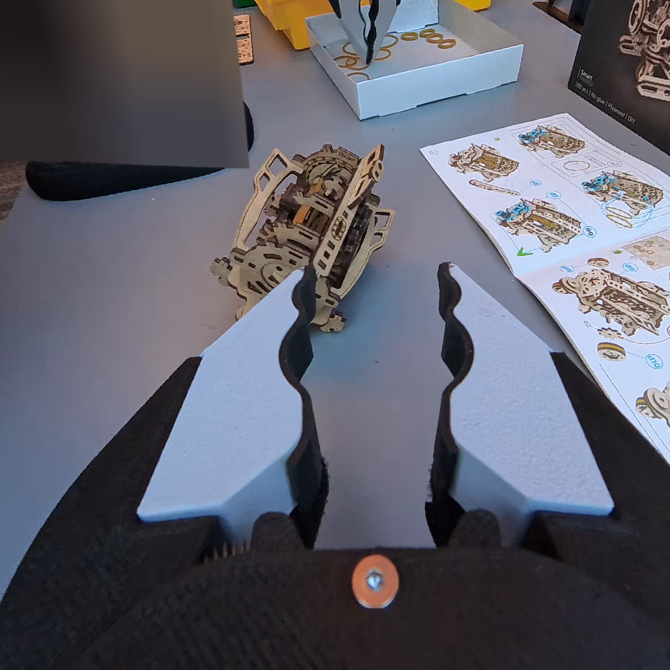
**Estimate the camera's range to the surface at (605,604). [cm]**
4.7 centimeters

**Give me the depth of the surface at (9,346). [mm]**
264 millimeters

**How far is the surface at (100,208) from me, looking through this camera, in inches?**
13.1 inches

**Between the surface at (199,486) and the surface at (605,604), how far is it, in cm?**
6.0 centimeters

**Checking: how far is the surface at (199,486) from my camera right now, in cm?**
7.1 centimeters

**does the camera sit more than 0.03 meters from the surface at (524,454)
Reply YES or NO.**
YES

